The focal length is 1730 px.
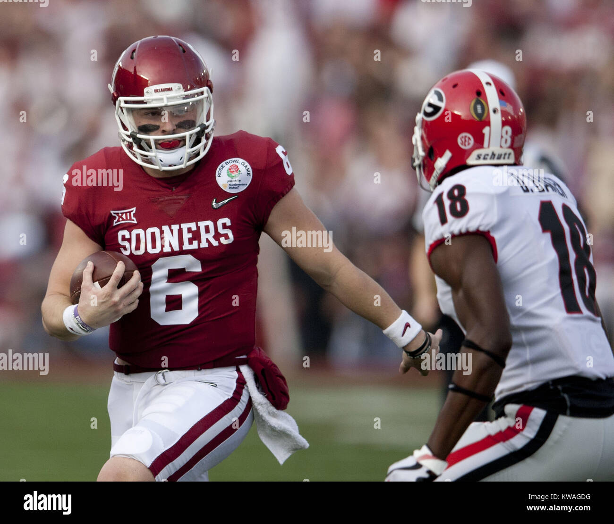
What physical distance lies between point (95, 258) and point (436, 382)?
36.9 ft

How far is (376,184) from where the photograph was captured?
696 inches

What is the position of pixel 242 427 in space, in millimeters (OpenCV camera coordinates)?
(-242, 618, 6445)

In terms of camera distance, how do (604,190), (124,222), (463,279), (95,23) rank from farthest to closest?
(95,23)
(604,190)
(124,222)
(463,279)

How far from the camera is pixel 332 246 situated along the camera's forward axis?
22.3ft

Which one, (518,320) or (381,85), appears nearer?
(518,320)

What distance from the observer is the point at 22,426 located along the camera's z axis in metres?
13.3

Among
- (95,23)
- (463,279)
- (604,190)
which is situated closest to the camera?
(463,279)

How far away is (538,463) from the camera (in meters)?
5.18

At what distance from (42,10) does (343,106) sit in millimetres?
4169

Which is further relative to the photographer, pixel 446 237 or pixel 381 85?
pixel 381 85

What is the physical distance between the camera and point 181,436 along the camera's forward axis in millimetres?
5867

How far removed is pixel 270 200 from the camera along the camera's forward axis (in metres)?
6.67

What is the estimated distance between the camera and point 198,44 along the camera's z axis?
61.3 ft

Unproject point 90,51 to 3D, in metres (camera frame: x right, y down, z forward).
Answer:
(-2.43, -2.37, 19.39)

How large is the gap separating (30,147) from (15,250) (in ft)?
3.79

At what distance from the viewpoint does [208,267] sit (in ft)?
21.6

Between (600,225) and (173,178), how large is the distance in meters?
10.2

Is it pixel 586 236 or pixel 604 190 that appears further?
pixel 604 190

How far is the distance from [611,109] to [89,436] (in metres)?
6.97

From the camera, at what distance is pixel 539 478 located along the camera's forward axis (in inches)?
204

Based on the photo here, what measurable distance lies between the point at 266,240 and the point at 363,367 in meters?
1.71

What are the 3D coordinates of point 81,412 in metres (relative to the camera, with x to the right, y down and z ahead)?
(-1.86, 1.25, 14.30)
